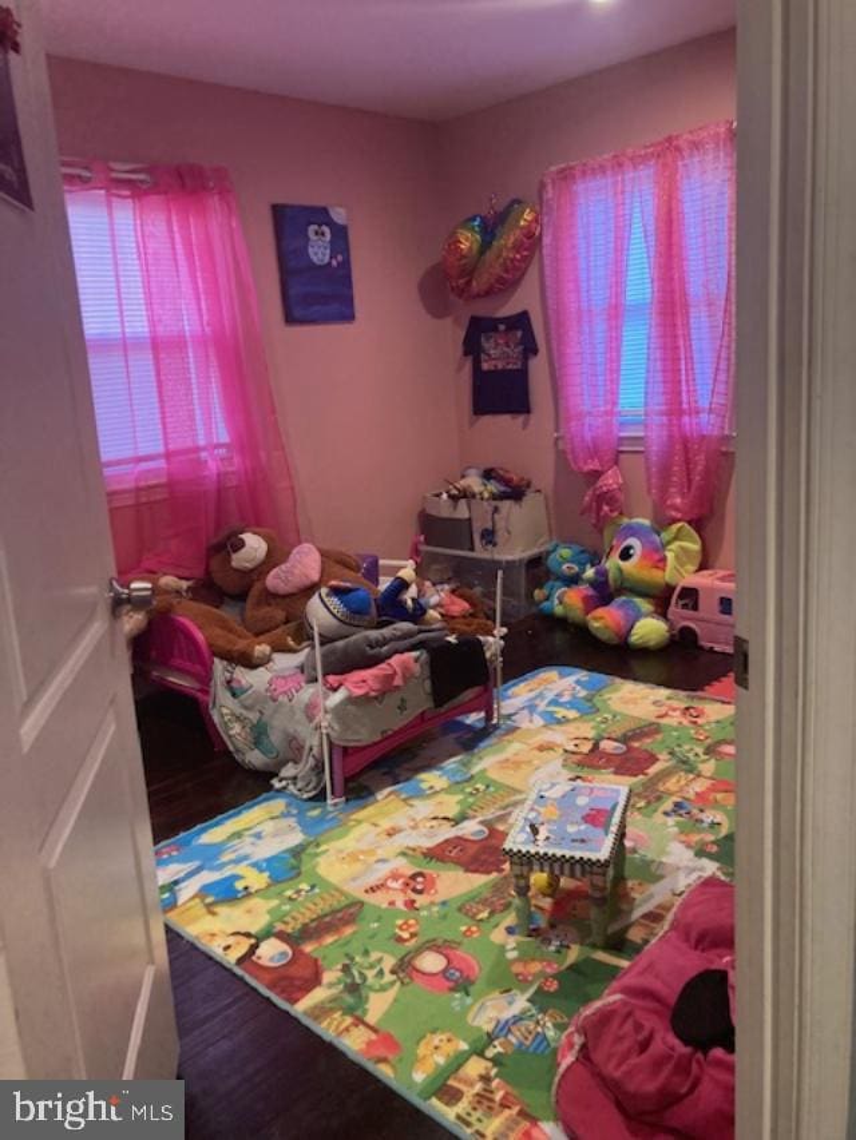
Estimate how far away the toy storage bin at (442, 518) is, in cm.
479.7
